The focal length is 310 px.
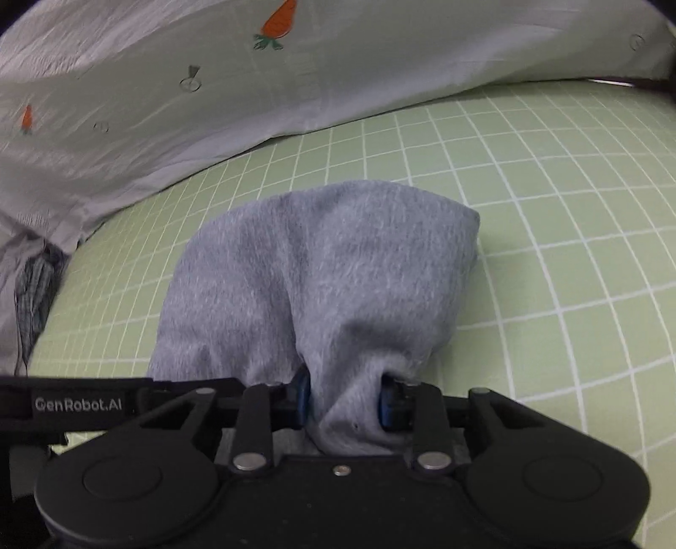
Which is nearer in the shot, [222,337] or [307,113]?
[222,337]

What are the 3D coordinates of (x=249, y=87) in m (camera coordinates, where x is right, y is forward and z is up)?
(-0.114, 0.302, 0.241)

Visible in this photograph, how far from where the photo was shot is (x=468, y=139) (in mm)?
250

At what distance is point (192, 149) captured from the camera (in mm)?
379

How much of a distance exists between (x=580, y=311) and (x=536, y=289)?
0.103 ft

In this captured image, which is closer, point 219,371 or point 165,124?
point 219,371

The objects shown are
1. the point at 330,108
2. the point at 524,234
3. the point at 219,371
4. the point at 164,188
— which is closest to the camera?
the point at 219,371

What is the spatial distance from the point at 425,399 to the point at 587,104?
0.382m

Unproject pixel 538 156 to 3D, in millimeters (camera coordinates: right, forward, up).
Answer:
(163, 214, 116)

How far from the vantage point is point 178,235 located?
327mm

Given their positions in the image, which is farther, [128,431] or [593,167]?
[593,167]

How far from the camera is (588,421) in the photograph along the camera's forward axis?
11.7 cm

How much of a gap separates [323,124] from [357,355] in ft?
1.043

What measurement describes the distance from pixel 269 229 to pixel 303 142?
0.234 metres

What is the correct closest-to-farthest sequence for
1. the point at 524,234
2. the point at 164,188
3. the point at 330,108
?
1. the point at 524,234
2. the point at 330,108
3. the point at 164,188

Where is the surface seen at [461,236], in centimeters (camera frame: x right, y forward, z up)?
(4.9, 12.8, 2.4)

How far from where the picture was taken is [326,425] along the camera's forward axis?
10.9cm

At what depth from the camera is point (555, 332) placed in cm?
14.7

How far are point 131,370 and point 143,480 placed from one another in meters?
0.272

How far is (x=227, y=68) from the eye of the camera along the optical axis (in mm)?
272

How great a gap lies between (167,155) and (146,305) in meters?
0.248

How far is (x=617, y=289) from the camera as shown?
0.466ft

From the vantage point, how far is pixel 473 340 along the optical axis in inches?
6.42
